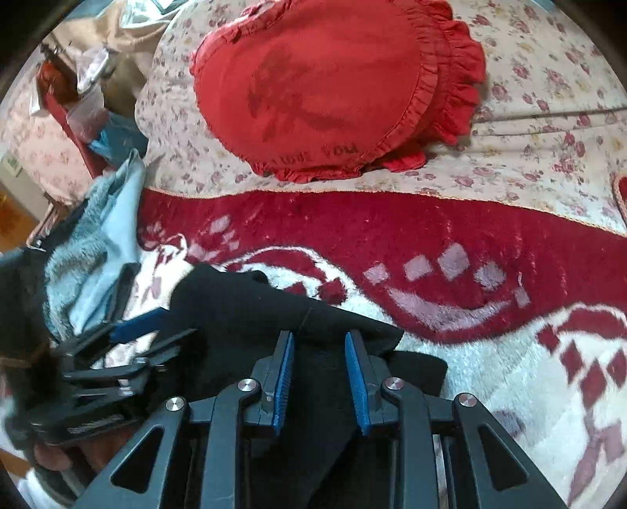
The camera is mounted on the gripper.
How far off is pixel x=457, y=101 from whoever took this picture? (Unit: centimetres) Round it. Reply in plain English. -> The camera is 19 centimetres from pixel x=457, y=101.
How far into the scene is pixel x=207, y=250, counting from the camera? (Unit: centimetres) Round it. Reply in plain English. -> Looks like 28 centimetres.
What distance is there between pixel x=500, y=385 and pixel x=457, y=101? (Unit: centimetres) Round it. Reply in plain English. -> Straight line: 30 centimetres.
